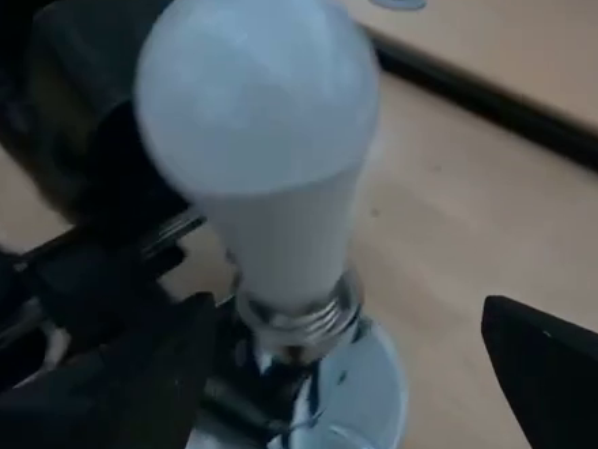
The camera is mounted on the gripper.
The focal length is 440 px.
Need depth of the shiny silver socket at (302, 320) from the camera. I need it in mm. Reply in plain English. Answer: The shiny silver socket at (302, 320) has a depth from the camera of 142 mm.
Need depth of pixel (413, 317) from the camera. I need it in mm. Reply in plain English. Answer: Pixel (413, 317) has a depth from the camera of 212 mm.
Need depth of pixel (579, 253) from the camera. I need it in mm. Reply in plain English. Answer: Pixel (579, 253) has a depth from the camera of 244 mm.
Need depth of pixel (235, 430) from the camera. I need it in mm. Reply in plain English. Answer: Pixel (235, 430) has a depth from the camera of 170 mm.
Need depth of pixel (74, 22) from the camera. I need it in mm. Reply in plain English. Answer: Pixel (74, 22) has a depth from the camera of 119 mm.
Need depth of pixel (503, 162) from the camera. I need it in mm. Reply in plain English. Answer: Pixel (503, 162) has a depth from the camera of 312 mm.
